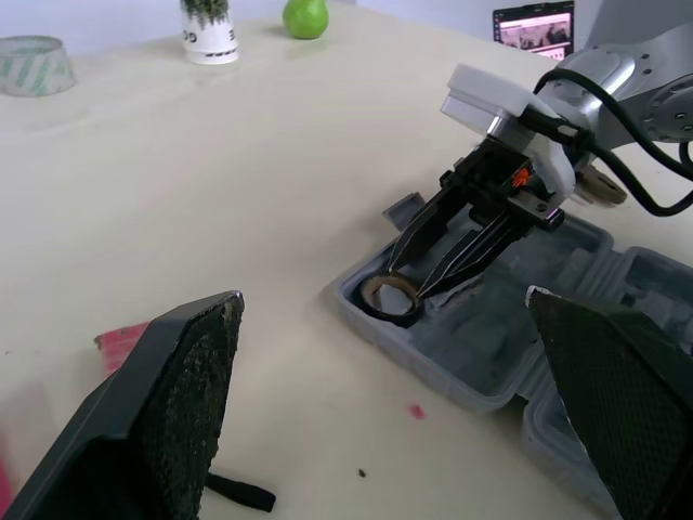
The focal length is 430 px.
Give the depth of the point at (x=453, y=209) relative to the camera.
I'd say 11.5 inches.
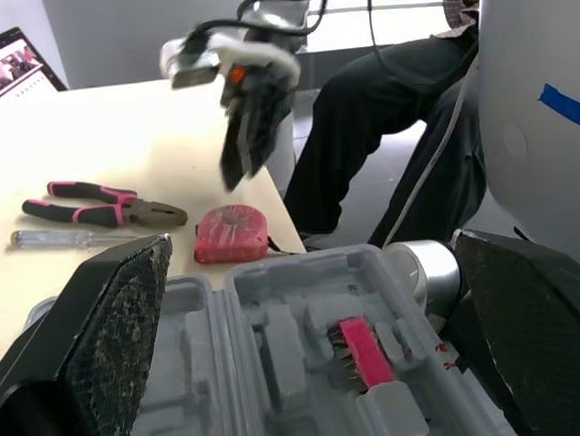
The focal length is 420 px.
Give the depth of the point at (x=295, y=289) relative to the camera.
I'd say 11.8 inches.
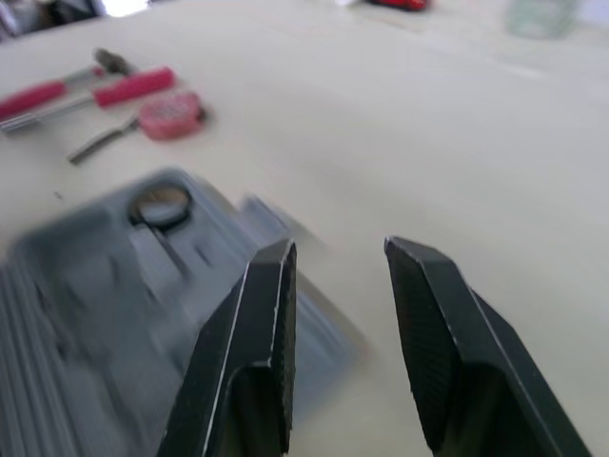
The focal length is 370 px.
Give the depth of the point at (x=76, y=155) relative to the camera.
I'd say 13.6 inches.
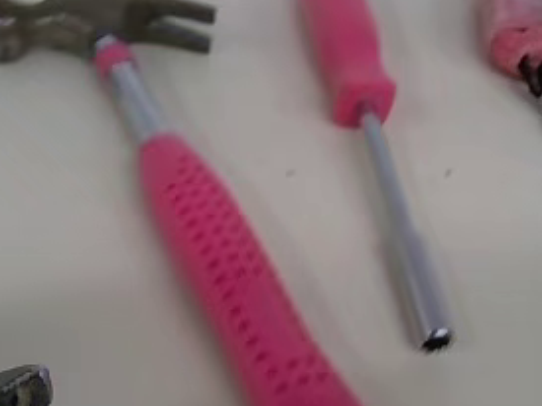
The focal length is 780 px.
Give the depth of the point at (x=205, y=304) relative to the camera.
I'd say 6.8 inches.
